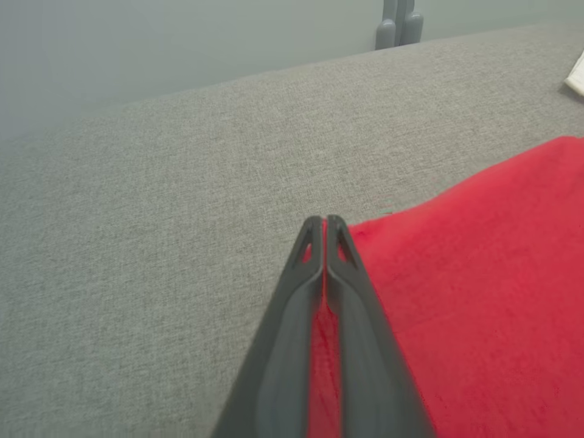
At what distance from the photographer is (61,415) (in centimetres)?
13.5

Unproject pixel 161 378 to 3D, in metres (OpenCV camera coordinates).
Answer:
(-0.058, 0.072, 0.137)

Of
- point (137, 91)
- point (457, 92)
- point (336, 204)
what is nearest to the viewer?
point (336, 204)

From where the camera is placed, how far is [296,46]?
20.79 inches

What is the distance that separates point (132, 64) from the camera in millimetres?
474

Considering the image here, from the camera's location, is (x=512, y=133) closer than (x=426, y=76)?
Yes

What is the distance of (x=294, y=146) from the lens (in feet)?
0.65

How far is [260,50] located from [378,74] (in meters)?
0.36

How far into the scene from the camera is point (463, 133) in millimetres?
186

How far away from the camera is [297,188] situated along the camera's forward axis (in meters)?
0.18

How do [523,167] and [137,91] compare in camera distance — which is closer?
[523,167]

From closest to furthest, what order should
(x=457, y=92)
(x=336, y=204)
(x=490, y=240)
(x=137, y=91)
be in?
(x=490, y=240) < (x=336, y=204) < (x=457, y=92) < (x=137, y=91)

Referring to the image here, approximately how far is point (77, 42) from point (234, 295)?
489 millimetres

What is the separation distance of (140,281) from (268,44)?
0.49 metres

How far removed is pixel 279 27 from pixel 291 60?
6.0 centimetres

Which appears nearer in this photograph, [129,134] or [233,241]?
[233,241]

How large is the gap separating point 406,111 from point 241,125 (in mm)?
120

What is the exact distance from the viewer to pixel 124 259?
171 millimetres

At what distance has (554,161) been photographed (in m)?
0.15

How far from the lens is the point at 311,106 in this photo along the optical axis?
219mm

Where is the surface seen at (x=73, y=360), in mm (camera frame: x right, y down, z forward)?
(-104, 68, 147)

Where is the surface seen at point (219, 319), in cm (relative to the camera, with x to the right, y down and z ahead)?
(-3.4, 4.8, 14.6)

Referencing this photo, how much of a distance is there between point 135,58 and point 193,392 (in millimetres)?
512
